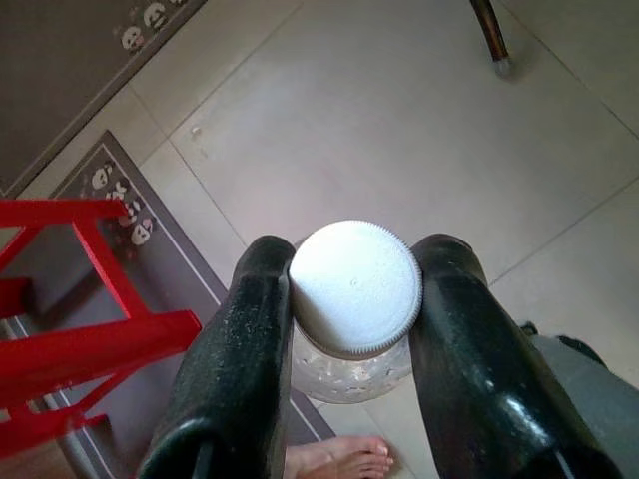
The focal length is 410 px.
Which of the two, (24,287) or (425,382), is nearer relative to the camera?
(425,382)

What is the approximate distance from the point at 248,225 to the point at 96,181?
0.360 m

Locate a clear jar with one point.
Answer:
(354, 333)

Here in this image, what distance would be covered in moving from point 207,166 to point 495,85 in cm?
51.7

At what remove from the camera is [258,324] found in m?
0.065

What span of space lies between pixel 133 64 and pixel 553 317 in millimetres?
895

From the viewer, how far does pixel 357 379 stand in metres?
0.102

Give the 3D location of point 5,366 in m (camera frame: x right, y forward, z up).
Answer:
(-0.362, 0.457, -0.145)

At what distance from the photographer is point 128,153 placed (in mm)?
820

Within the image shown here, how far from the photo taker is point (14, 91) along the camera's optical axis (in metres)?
0.893

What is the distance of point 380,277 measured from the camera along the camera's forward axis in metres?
0.080

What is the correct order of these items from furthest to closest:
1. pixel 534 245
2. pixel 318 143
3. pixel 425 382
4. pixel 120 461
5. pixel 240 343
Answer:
pixel 120 461 > pixel 318 143 > pixel 534 245 > pixel 425 382 > pixel 240 343

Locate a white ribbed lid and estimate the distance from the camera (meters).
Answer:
(356, 283), 0.080 meters

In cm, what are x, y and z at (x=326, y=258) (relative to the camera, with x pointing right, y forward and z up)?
(0.1, 8.3, -0.4)

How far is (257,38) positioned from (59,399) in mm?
834

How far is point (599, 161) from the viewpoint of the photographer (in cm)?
58.5

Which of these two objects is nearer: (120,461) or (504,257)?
(504,257)

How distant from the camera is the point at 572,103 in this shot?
1.943 feet

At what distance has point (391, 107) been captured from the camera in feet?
2.158
